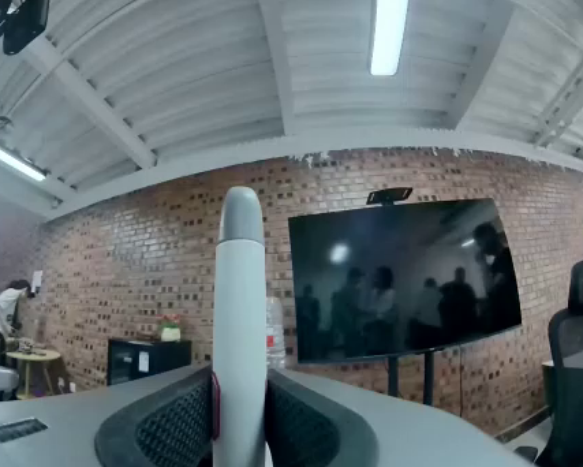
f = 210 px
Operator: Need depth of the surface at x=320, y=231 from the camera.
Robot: 1.10 metres
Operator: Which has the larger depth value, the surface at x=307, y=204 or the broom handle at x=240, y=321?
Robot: The surface at x=307, y=204
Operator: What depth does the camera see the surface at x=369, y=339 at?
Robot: 0.89 metres
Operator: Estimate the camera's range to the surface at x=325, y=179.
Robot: 1.73 metres
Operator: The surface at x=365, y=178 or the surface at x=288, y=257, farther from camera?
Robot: The surface at x=365, y=178
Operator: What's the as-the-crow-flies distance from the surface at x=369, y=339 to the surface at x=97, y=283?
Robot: 2.30 metres
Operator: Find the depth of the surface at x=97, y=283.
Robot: 1.42 metres
